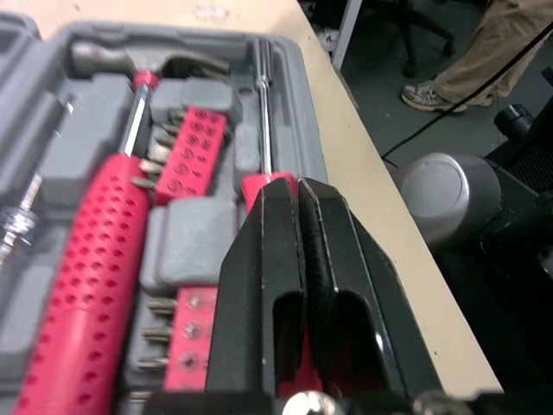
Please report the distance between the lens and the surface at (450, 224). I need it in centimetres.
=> about 30.1 centimetres
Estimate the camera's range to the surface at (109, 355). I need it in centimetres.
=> about 8.9 centimetres
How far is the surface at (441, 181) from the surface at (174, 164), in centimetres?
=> about 26.5 centimetres
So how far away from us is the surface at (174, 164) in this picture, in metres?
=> about 0.134 metres
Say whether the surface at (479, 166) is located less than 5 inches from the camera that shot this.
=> no
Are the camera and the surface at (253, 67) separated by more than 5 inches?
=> yes
